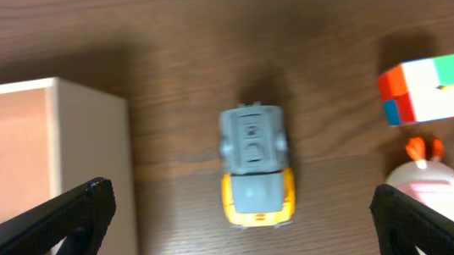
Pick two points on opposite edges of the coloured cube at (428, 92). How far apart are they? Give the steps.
Real size ≈ 4.9 cm
Edge pixels: (423, 59), (433, 120)
Size in pixels = √((433 - 423)² + (120 - 59)²) = 62 px
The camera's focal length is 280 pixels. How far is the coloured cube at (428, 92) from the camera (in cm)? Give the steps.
Distance from the camera = focal length × real size / size in pixels = 280 × 4.9 / 62 = 22.1 cm
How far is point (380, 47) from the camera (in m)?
0.274
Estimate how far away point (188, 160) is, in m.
0.273
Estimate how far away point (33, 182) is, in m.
0.281
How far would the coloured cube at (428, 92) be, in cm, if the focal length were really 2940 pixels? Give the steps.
Distance from the camera = focal length × real size / size in pixels = 2940 × 4.9 / 62 = 232.4 cm
